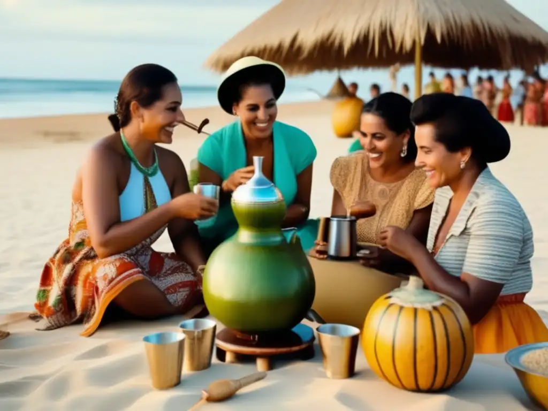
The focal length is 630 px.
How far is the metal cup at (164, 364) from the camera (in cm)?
228.5
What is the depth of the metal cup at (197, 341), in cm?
245.9
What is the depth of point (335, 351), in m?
2.328
